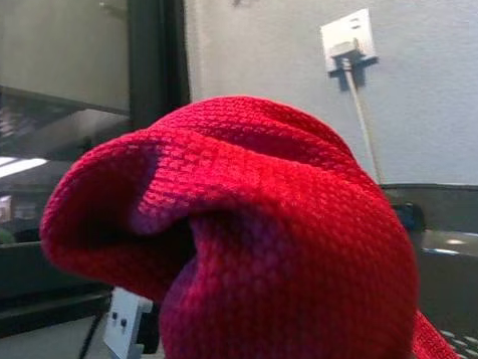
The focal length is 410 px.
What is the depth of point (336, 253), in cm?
6.0
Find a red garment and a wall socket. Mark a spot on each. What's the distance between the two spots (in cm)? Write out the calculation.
Red garment: at (258, 236), depth: about 6.1 cm
Wall socket: at (348, 41), depth: about 64.7 cm
Difference across the image: about 24.6 cm
Depth difference = 64.7 - 6.1 = 58.6 cm
Straight-line distance = sqrt(difference across the image^2 + depth difference^2) = sqrt(24.6^2 + 58.6^2) = 63.6 cm
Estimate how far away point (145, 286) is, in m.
0.07
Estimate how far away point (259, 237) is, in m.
0.06
